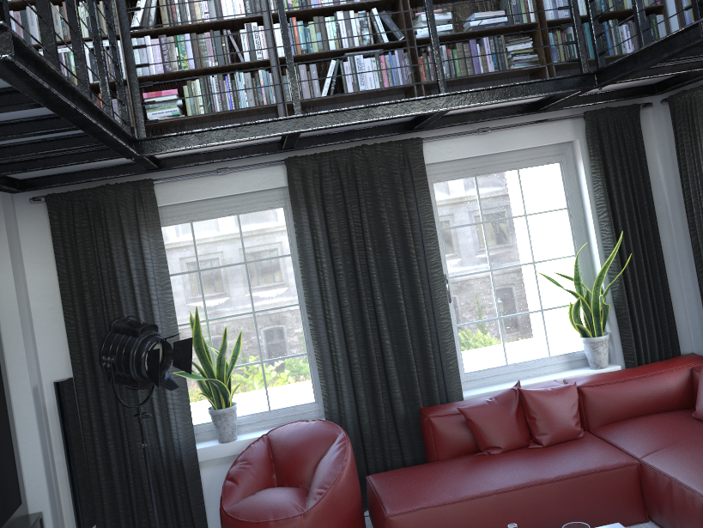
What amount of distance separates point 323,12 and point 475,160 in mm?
1486

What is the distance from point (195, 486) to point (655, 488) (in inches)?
108

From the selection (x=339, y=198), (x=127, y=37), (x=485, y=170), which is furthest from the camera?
(x=485, y=170)

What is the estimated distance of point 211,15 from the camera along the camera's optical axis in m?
4.71

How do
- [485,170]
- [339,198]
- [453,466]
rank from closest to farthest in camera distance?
[453,466] → [339,198] → [485,170]

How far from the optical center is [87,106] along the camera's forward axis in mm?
2903

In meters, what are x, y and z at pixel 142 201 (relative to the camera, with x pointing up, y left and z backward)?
(0.40, 1.35, -4.86)

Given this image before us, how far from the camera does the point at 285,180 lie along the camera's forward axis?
5071mm

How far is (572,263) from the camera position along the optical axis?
5.51 metres

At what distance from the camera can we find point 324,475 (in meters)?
4.37

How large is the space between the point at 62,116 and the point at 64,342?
264 centimetres

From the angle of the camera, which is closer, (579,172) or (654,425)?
(654,425)

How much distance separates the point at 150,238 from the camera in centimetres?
485

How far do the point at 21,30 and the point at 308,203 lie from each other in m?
2.09

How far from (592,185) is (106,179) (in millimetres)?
3321

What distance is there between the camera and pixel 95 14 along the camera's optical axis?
3.41m

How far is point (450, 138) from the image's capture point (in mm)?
5209

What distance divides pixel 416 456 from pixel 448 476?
74 cm

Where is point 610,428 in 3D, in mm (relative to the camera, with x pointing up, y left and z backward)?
(-1019, -1610, -4850)

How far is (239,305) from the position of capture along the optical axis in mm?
5202

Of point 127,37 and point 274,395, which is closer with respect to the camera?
point 127,37

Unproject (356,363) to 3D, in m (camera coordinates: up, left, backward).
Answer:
(-0.65, -0.03, -5.05)
